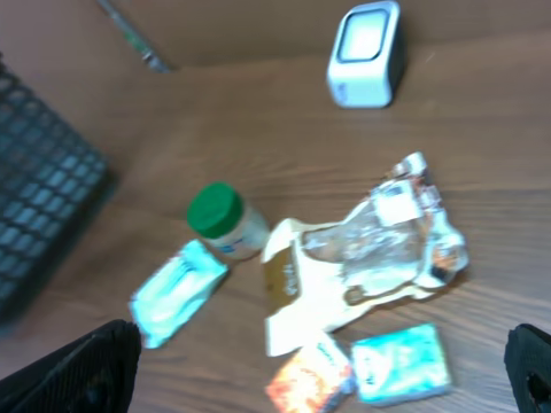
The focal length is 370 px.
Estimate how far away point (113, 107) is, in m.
0.938
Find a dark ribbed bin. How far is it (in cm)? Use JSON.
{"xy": [37, 170], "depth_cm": 58.3}
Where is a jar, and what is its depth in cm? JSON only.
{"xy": [223, 217], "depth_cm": 40.8}
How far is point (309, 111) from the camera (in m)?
0.595
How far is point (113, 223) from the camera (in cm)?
64.6
